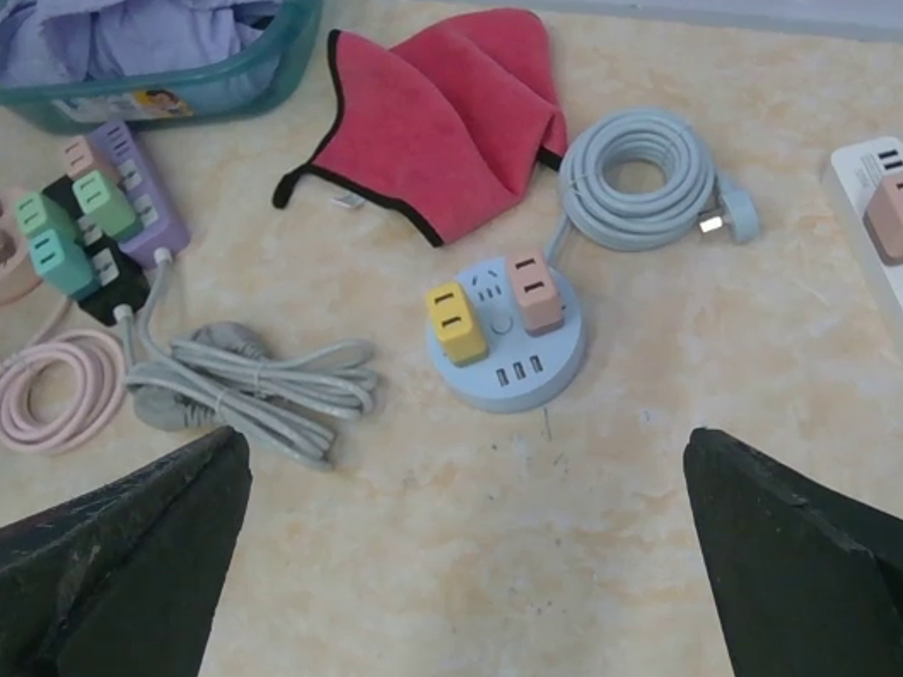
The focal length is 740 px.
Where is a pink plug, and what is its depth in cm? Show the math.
Location: (536, 290)
Edge pixels: (523, 260), (550, 330)
Size in the image = √((550 - 523)² + (330 - 260)²) = 75 px
True size ≈ 5.0 cm
Distance = focal length · true size / size in the image = 740 · 5.0 / 75 = 49.3 cm
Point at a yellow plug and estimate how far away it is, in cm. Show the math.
Location: (453, 316)
Edge pixels: (438, 287), (471, 362)
Size in the image = √((471 - 438)² + (362 - 287)²) = 82 px
True size ≈ 5.3 cm
Distance = focal length · true size / size in the image = 740 · 5.3 / 82 = 47.8 cm
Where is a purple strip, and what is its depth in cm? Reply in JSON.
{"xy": [144, 193], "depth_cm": 63.1}
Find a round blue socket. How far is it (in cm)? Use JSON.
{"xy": [504, 329], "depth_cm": 50.3}
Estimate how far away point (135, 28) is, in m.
0.67
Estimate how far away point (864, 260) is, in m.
0.49
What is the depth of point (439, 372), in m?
0.50
